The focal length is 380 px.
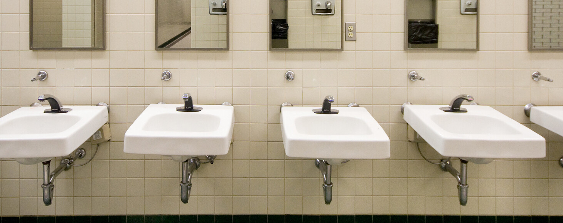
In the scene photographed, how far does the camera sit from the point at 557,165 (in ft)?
7.02

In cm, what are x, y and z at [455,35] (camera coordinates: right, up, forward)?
(90, 40, 200)

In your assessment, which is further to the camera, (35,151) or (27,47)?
(27,47)

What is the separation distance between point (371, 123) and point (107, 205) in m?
1.46

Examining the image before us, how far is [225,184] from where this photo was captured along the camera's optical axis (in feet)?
6.79

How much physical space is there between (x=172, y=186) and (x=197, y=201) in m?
0.15

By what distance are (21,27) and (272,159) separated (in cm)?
148

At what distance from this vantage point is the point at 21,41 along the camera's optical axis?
189 centimetres

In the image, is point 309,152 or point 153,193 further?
point 153,193

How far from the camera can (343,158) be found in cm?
149

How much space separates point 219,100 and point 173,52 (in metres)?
0.35

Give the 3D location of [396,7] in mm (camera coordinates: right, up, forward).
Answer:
(593, 544, 1991)

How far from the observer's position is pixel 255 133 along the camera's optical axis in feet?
6.68

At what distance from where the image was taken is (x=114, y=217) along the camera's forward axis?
6.71ft

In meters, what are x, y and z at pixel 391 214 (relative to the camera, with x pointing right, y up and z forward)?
(0.60, -0.56, 2.13)

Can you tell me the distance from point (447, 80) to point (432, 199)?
0.65 m

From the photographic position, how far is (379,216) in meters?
2.12

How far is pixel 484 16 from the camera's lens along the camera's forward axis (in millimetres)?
2015

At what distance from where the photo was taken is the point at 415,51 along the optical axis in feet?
6.62

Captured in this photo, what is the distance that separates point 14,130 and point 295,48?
4.60 ft
